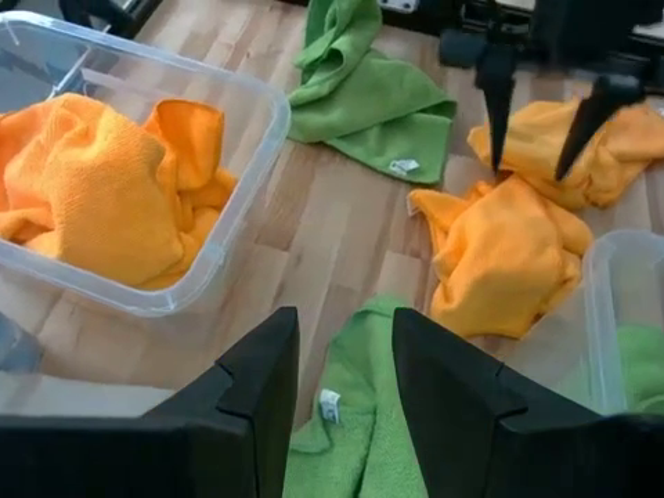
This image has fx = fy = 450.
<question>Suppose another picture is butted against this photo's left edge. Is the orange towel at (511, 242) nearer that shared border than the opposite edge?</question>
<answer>No</answer>
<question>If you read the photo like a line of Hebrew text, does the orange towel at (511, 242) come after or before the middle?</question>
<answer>Before</answer>
